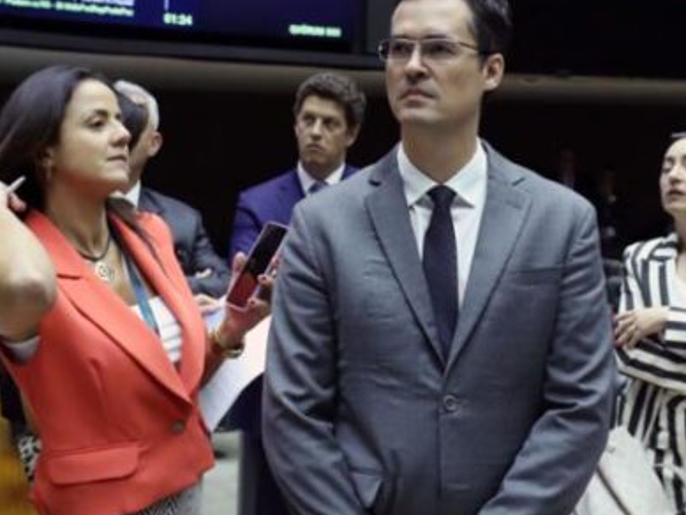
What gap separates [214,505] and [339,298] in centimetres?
370

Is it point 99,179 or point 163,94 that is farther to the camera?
point 163,94

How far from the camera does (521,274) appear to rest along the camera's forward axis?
1.59 m

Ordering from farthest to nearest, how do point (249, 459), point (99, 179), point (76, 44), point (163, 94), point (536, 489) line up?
1. point (163, 94)
2. point (76, 44)
3. point (249, 459)
4. point (99, 179)
5. point (536, 489)

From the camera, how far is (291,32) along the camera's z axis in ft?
21.4

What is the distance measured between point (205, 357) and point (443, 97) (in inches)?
26.1

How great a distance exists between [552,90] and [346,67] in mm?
5726

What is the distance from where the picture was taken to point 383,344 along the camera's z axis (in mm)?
1567

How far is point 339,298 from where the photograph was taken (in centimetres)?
160

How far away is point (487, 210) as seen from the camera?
1640 mm

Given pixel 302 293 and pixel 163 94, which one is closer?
pixel 302 293

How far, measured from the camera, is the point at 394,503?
157 cm

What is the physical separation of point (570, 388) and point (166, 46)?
4.90m

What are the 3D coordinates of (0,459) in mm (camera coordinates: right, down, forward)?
(-563, 330, 1943)

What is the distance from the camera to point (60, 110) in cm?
181

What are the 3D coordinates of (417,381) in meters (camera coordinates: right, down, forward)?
(0.10, 0.17, 1.55)

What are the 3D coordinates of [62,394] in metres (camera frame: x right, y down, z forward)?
(-0.41, 0.20, 1.70)

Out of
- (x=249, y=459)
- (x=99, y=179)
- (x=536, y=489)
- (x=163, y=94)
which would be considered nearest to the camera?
(x=536, y=489)

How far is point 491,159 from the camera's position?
5.59 ft

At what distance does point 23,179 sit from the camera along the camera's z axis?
5.90 feet

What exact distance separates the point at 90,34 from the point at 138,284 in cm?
434

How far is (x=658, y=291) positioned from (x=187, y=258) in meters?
1.47

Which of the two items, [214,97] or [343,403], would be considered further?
[214,97]
